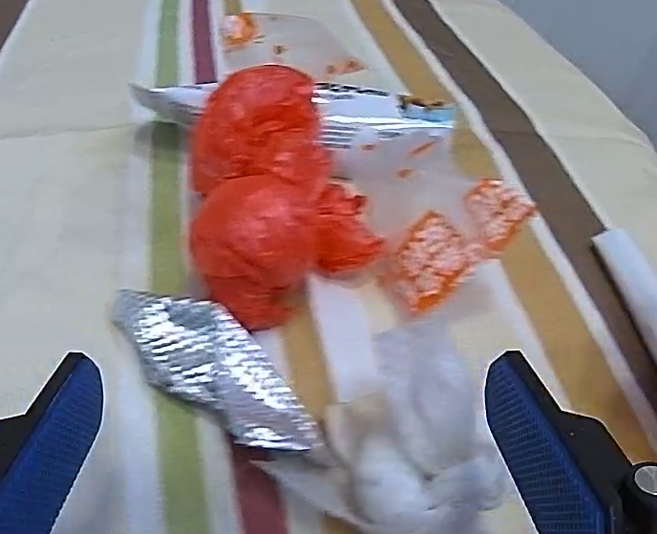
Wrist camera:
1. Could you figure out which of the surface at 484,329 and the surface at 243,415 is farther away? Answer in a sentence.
Of the surface at 484,329 and the surface at 243,415, the one sitting further away is the surface at 484,329.
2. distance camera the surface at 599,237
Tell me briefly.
The depth of the surface at 599,237 is 0.225 meters.
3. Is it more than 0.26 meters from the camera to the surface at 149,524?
nope
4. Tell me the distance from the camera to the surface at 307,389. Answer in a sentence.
The z-distance from the camera to the surface at 307,389 is 0.174 meters.
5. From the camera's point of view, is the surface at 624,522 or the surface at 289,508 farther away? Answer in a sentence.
Of the pair the surface at 289,508 and the surface at 624,522, the one farther out is the surface at 289,508.
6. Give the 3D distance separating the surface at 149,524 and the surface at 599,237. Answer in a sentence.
The 3D distance between the surface at 149,524 and the surface at 599,237 comes to 0.195 meters.
